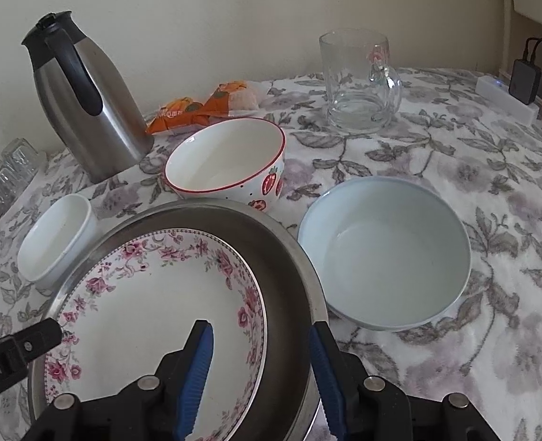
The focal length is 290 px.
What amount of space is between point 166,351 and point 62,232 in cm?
23.2

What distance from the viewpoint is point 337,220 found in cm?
20.8

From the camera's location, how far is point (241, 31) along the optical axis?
1.472 ft

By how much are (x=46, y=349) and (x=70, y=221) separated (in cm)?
21.9

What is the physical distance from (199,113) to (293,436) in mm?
396

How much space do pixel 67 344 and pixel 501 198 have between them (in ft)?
1.37

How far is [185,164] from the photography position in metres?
0.28

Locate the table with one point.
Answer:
(512, 344)

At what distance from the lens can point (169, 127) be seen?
1.313 feet

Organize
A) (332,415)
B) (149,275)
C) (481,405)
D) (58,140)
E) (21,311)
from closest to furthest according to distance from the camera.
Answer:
(332,415) → (481,405) → (149,275) → (21,311) → (58,140)

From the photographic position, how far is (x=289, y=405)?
11.2 centimetres

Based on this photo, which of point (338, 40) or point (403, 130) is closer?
point (338, 40)

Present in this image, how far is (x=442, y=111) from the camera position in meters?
0.34

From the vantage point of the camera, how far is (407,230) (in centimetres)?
19.8

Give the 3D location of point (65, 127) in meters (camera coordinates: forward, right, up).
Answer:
(0.318, -0.282, 0.139)

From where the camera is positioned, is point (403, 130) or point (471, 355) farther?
point (403, 130)

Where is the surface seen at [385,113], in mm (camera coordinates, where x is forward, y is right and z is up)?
(314, 137, 131)

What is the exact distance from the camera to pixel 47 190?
17.49 inches
